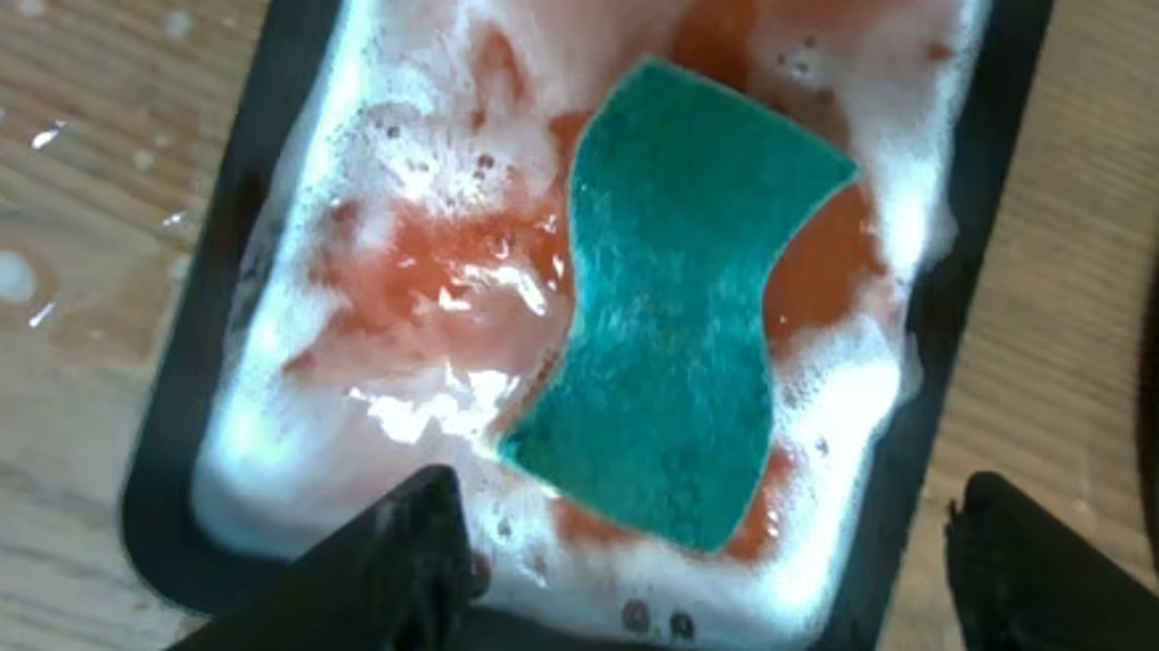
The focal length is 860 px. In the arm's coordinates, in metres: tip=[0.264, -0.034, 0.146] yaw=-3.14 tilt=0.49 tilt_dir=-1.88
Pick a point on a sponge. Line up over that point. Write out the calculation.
Sponge: pixel (662, 329)
Where the gripper would land: (626, 346)
Offset right in the image ≈ 0.010 m
Offset up in the image ≈ 0.004 m
Image right, in the arm's axes = (cos(yaw), sin(yaw)) = (cos(-3.14), sin(-3.14)) = (-1.000, -0.002)
Image up, in the arm's axes = (-sin(yaw), cos(yaw)) = (0.002, -1.000)
Move = offset right * image right + offset up * image up = 0.010 * (-1.000, -0.002) + 0.004 * (0.002, -1.000) = (-0.010, -0.004) m
Target = tip + move = (0.264, -0.034) + (-0.010, -0.004) = (0.254, -0.038) m
Length of the move = sqrt((-0.010)^2 + (-0.004)^2) = 0.011 m
Lined up before the move (within 0.02 m)? 0.011 < 0.02, so yes
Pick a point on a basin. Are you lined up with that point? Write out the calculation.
Basin: pixel (281, 130)
Where the gripper would land: (626, 346)
Offset right in the image ≈ -0.088 m
Offset up in the image ≈ 0.054 m
Image right, in the arm's axes = (cos(yaw), sin(yaw)) = (cos(-3.14), sin(-3.14)) = (-1.000, -0.002)
Image up, in the arm's axes = (-sin(yaw), cos(yaw)) = (0.002, -1.000)
Move = offset right * image right + offset up * image up = -0.088 * (-1.000, -0.002) + 0.054 * (0.002, -1.000) = (0.088, -0.054) m
Target = tip + move = (0.264, -0.034) + (0.088, -0.054) = (0.352, -0.088) m
Length of the move = sqrt(0.088^2 + (-0.054)^2) = 0.103 m
Lined up (within 0.02 m)? 0.103 >= 0.02, so no
